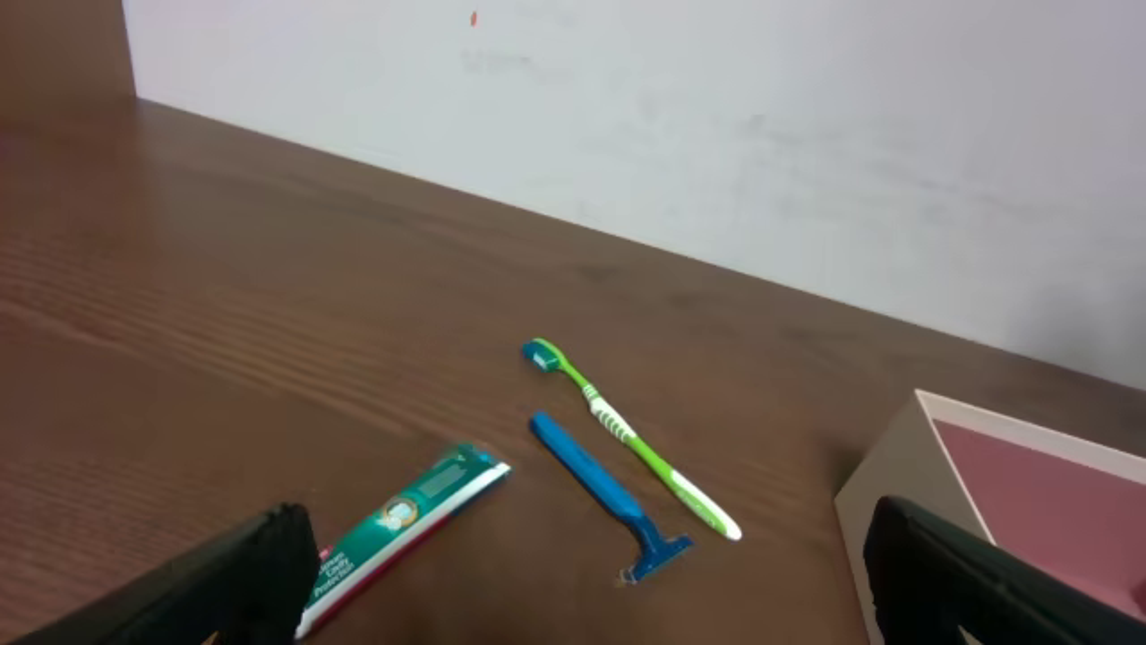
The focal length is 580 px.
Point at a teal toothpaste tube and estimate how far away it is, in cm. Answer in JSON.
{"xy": [468, 472], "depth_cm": 29.6}
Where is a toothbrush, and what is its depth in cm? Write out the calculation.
Location: (539, 350)
Endpoints: (530, 342), (740, 536)
Size in the image = √((740 − 530)² + (536 − 342)²) = 286 px
Real size ≈ 18.2 cm
Depth = focal length × real size ÷ size in the image = 580 × 18.2 ÷ 286 = 36.9 cm
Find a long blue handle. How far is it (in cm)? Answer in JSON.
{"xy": [615, 498], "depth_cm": 30.0}
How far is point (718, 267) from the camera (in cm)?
61.9
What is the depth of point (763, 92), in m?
0.524
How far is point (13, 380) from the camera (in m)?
0.290
